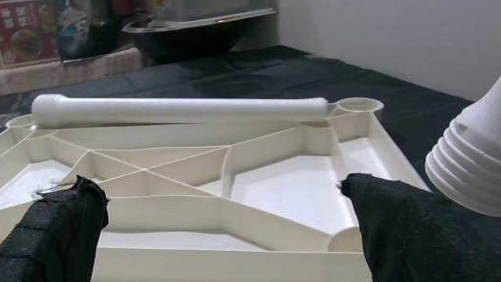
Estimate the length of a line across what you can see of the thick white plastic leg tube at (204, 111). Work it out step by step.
True size ≈ 36.3 cm
Opposite edges: (32, 111), (327, 111)
Apparent size = 327 - 32 = 295 px
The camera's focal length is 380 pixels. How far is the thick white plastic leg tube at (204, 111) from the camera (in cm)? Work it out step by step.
Distance from the camera = focal length × true size / apparent size = 380 × 36.3 / 295 = 46.8 cm
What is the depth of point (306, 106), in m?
0.40
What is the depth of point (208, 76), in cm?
79.7
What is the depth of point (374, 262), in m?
0.09
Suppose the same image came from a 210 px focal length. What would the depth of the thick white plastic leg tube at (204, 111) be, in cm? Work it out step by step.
Distance from the camera = focal length × true size / apparent size = 210 × 36.3 / 295 = 25.8 cm
